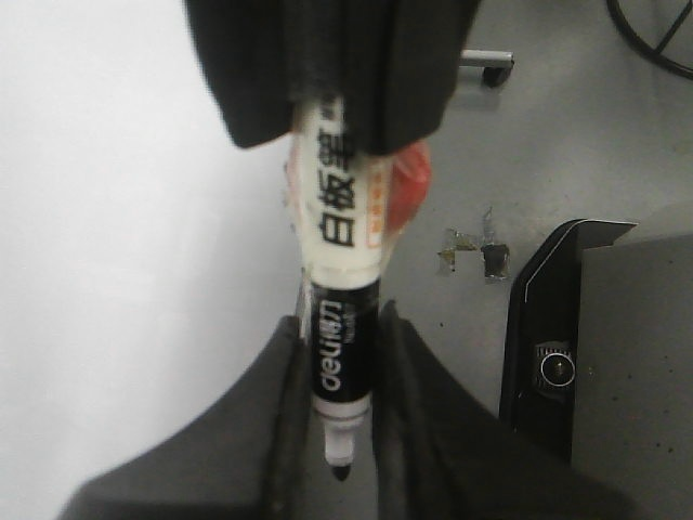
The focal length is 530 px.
Query: Checking: how far is the surface at (430,338) from my camera right now, in mm? No need to be exact.
Result: around 1020 mm
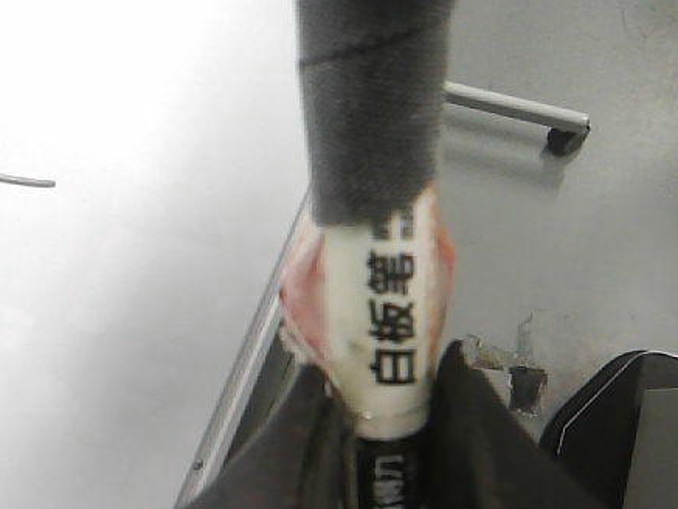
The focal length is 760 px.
Query: Checking: how far is the surface at (95,112) from my camera right now, in mm? No need to be exact.
Result: around 354 mm
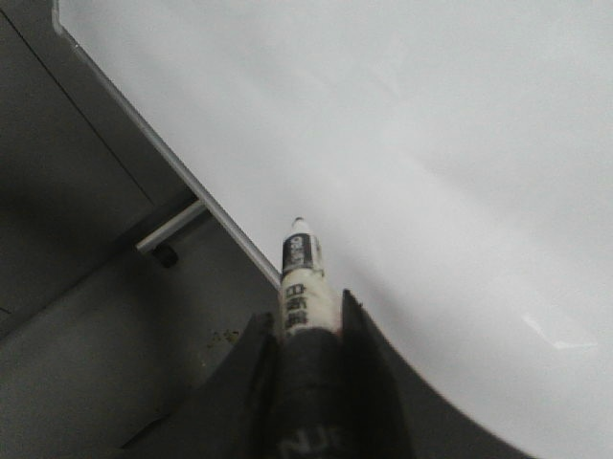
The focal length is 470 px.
Query: Checking: how far is the surface at (30,432) from my camera right now, in mm? No need to be exact.
Result: around 1080 mm
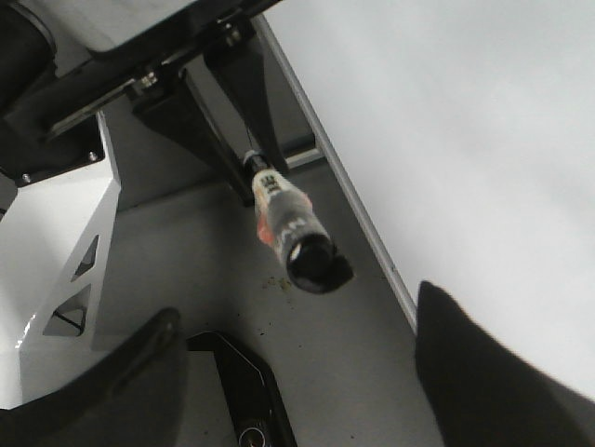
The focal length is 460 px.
Query: Checking: how far is the surface at (501,258) from my camera right now, in mm? No need to be exact.
Result: around 382 mm
